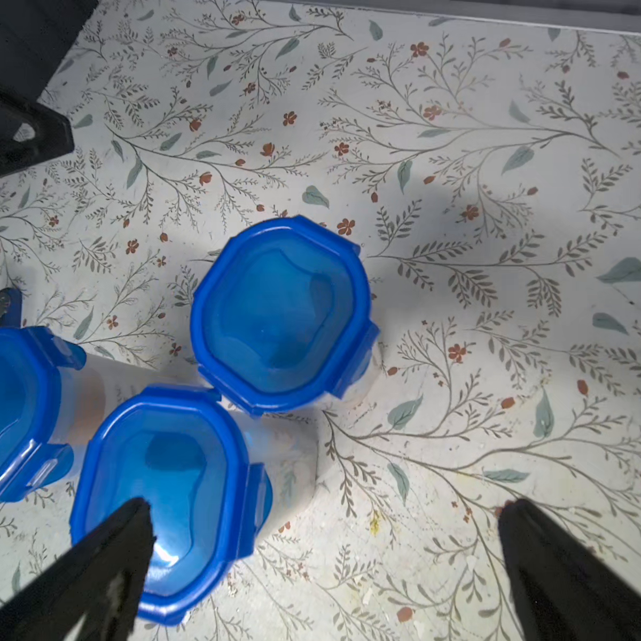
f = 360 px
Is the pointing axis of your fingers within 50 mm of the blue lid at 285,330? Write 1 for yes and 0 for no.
1
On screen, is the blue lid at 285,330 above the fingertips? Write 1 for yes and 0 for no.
1
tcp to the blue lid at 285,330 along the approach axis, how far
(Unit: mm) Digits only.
89
